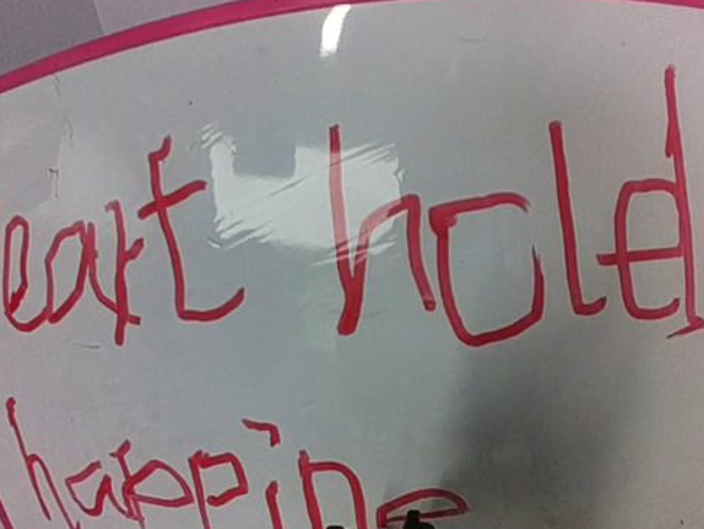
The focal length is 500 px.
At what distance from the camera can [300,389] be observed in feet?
0.413

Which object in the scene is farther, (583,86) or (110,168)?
(110,168)

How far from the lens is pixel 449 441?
0.121m

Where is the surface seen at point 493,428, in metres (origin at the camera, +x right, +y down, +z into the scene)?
(0.036, 0.042, 0.119)

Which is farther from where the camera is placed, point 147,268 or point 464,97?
point 147,268

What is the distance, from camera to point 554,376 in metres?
0.114

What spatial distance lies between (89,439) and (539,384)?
14.0 cm

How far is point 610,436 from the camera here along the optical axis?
4.48 inches

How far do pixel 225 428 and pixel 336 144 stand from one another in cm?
8.2

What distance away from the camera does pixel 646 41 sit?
95mm

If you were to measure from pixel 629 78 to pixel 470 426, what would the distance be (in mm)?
94

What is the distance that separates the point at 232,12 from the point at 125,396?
11.2cm

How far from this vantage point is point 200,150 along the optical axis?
0.391 ft

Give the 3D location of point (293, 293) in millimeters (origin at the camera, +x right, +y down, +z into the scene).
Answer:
(-14, 7, 122)

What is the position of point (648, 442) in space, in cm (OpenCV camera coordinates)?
(8.0, 4.7, 11.2)

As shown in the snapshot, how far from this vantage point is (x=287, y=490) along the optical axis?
0.133 meters

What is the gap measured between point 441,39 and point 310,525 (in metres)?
0.136

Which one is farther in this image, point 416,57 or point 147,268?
point 147,268

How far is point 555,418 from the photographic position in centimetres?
11.5

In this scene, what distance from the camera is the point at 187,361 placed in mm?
130

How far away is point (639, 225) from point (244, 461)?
0.402ft
